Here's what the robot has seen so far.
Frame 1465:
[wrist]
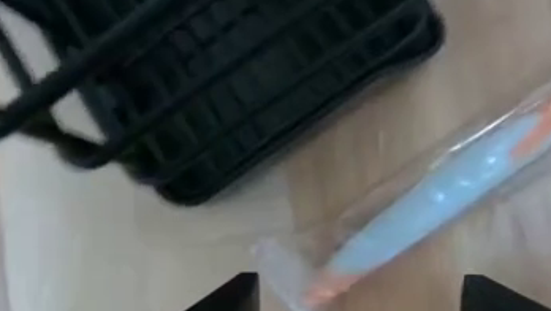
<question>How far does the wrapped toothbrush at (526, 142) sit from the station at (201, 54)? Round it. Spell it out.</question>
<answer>Eight centimetres</answer>
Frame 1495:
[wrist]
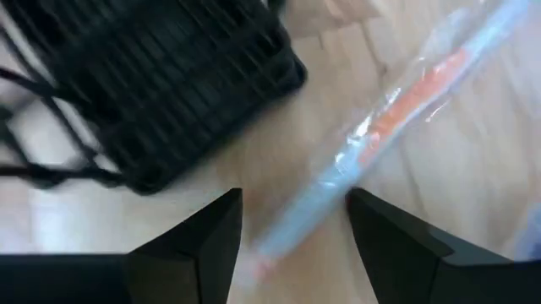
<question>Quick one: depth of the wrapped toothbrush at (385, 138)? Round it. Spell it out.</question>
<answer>Eleven centimetres</answer>
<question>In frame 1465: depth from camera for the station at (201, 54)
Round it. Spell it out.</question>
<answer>Thirteen centimetres</answer>
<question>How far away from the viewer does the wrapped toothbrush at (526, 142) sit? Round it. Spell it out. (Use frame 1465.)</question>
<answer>Twelve centimetres</answer>
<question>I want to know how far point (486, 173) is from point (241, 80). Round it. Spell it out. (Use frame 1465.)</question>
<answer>Seven centimetres</answer>
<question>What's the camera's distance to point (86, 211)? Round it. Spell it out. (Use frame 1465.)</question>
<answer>Fifteen centimetres</answer>
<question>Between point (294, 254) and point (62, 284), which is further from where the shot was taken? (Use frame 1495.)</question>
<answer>Point (294, 254)</answer>
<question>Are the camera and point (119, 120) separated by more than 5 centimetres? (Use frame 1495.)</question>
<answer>Yep</answer>
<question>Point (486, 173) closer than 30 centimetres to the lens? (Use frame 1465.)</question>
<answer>Yep</answer>
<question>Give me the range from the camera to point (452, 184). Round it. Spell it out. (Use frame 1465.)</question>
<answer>Thirteen centimetres</answer>
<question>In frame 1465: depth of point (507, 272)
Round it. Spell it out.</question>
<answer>Twelve centimetres</answer>
